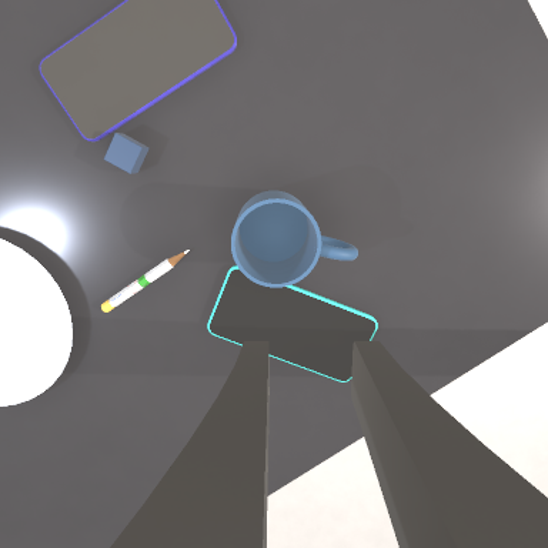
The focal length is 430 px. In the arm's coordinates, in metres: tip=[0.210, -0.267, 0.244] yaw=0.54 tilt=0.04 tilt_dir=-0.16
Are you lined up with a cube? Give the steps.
Cube: pixel (126, 153)
Going straight down, the gripper lands at: (276, 219)
Offset right in the image ≈ -0.125 m
Offset up in the image ≈ 0.060 m
Image right, in the arm's axes = (cos(yaw), sin(yaw)) = (cos(0.54), sin(0.54)) = (0.858, 0.514)
Image up, in the arm's axes = (-sin(yaw), cos(yaw)) = (-0.514, 0.858)
Move = offset right · image right + offset up · image up = -0.125 · (0.858, 0.514) + 0.060 · (-0.514, 0.858) = (-0.138, -0.013) m
Target = tip + move = (0.210, -0.267) + (-0.138, -0.013) = (0.072, -0.280) m
Length of the move = √((-0.138)² + (-0.013)²) = 0.139 m
Lined up (within 0.02 m)? 0.139 ≥ 0.02, so no
